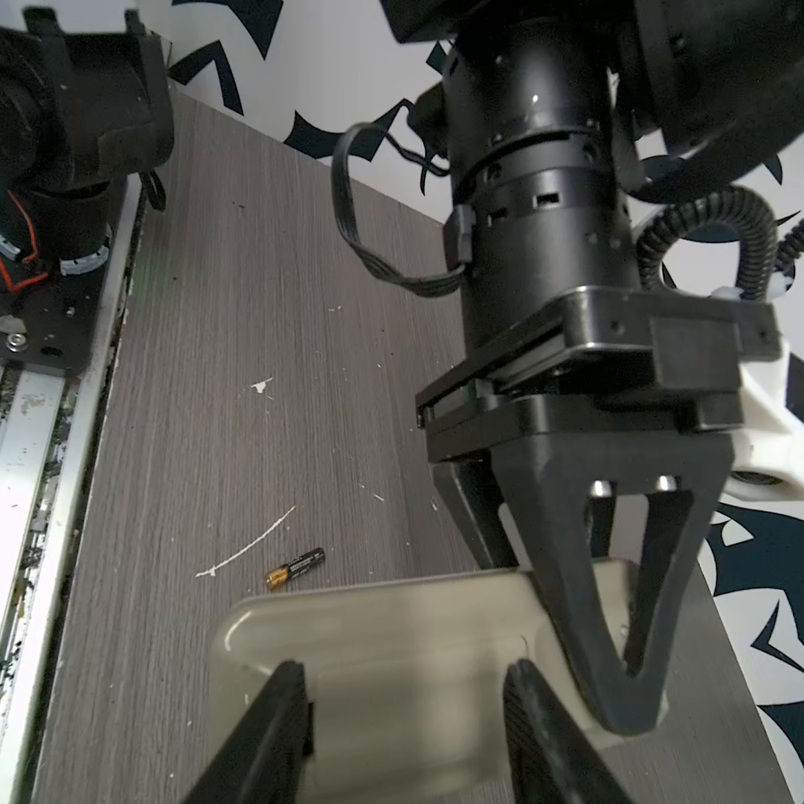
Q1. Tell me if the gripper is on the right or left side of the batteries @ column 296, row 568 as shown in the photo.
A1. right

Q2. Answer right or left: where is the metal rail @ column 14, row 500 relative to the beige tray @ column 407, row 629 in the photo?
A2. left

Q3. Is the beige tray @ column 407, row 629 farther from the camera than the metal rail @ column 14, row 500? Answer farther if so, closer if not.
A3. closer

